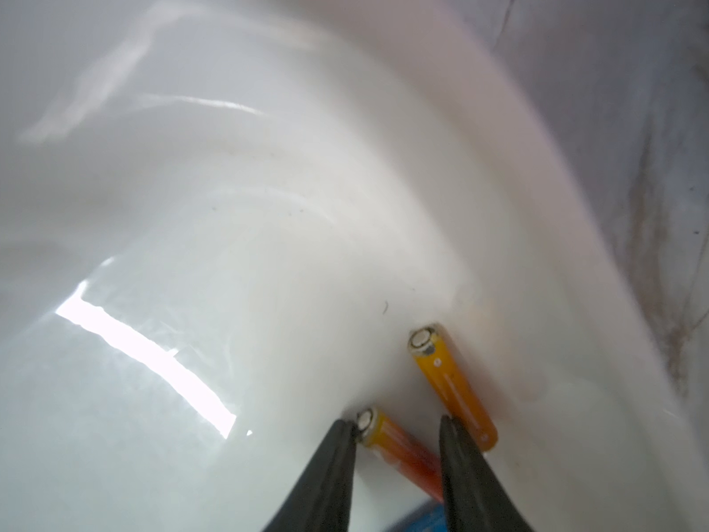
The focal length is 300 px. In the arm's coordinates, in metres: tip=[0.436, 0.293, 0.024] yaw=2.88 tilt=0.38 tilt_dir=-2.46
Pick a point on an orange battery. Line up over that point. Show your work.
Orange battery: at (426, 344)
Where the gripper would land: (401, 434)
Gap right in the picture ≈ 0.006 m
Gap up in the picture ≈ 0.029 m
Picture right, in the arm's axes = (cos(yaw), sin(yaw)) = (cos(2.88), sin(2.88)) = (-0.966, 0.259)
Picture up, in the arm's axes = (-sin(yaw), cos(yaw)) = (-0.259, -0.966)
Move = gap right × picture right + gap up × picture up = 0.006 × (-0.966, 0.259) + 0.029 × (-0.259, -0.966) = (-0.013, -0.026) m
New position = tip + move = (0.436, 0.293) + (-0.013, -0.026) = (0.423, 0.267) m
Length of the move = √((-0.013)² + (-0.026)²) = 0.029 m
Lined up already (within 0.02 m)? 0.029 ≥ 0.02, so no
